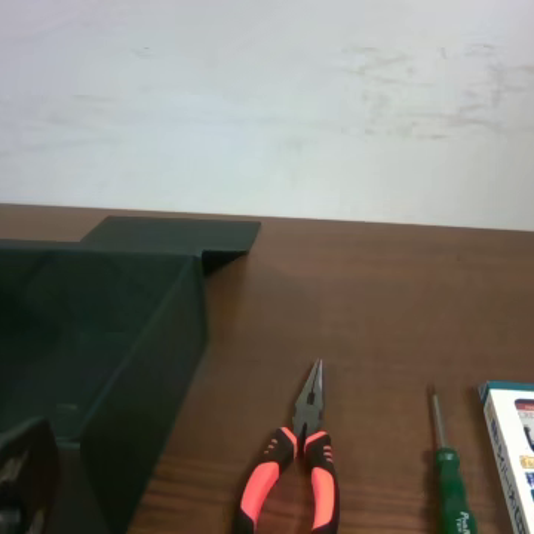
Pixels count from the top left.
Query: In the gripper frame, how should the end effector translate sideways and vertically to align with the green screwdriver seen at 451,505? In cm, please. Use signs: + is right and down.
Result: +7.4, +15.4
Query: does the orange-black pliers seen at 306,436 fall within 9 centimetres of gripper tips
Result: no
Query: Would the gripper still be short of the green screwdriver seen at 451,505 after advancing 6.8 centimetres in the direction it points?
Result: yes
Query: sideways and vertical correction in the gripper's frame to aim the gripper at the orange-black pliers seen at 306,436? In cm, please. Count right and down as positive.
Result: -0.5, +15.2
